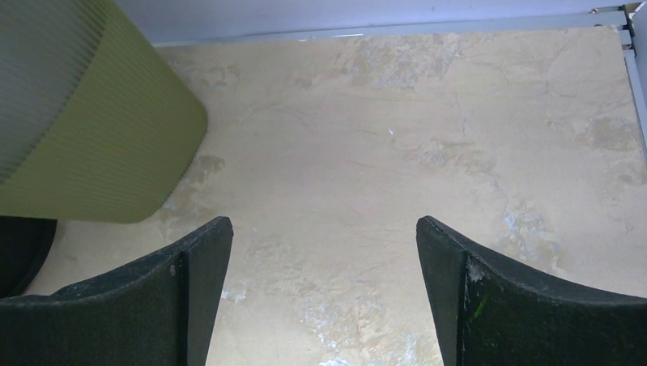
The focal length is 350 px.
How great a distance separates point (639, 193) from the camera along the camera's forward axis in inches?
15.09

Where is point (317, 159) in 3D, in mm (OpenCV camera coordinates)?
(-7, -29, 442)

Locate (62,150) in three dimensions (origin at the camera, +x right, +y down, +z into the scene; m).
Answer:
(-0.214, -0.027, 0.286)

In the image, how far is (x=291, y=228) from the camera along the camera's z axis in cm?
42.2

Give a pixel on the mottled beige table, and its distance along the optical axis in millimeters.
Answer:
(383, 133), 440 millimeters

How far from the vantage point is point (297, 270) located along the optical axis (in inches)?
16.08

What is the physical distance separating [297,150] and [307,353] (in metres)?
0.24

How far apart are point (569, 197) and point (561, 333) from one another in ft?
1.35

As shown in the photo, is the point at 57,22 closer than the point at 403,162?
Yes

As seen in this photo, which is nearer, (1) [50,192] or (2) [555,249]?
(1) [50,192]

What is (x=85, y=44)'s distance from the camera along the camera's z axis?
269 millimetres

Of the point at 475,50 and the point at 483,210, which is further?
the point at 475,50

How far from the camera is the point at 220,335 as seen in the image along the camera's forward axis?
1.312 ft

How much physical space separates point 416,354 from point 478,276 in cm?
32.8

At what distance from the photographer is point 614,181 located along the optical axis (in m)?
0.39

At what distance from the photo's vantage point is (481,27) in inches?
18.23

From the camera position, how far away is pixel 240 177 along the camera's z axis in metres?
0.45

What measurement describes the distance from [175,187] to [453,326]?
423 millimetres
